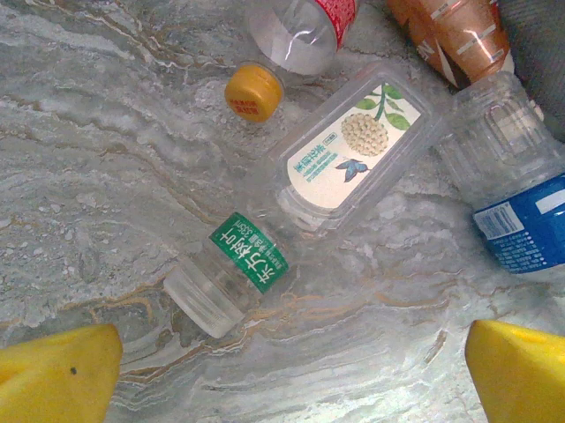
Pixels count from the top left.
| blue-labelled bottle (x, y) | (521, 220) |
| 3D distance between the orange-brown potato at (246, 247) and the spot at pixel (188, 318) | Not in the image. |
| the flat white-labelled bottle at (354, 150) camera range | 6.5 inches. |
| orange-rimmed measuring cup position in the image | No orange-rimmed measuring cup in view. |
